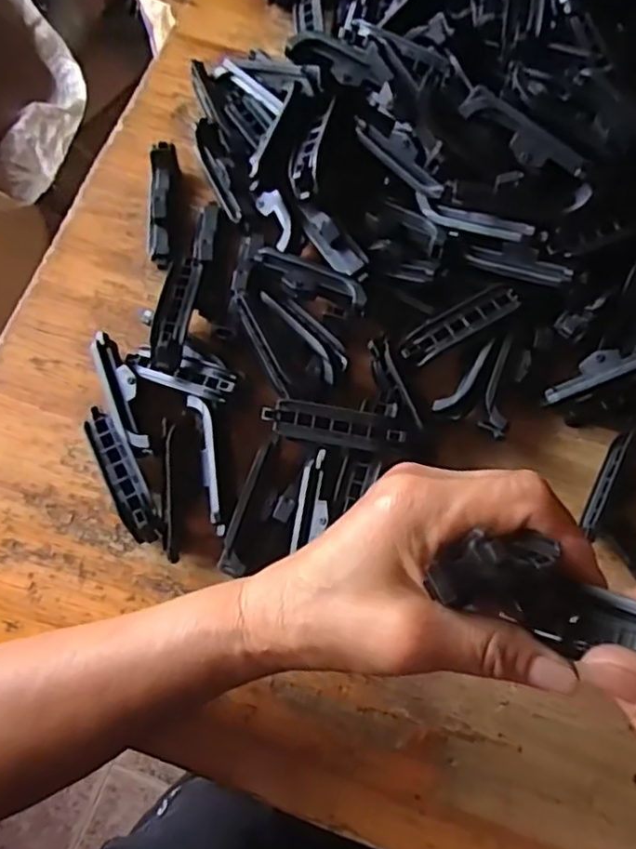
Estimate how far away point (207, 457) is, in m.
0.325
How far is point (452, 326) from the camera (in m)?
0.340
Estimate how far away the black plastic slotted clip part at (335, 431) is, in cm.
32.7
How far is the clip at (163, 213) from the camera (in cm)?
38.0
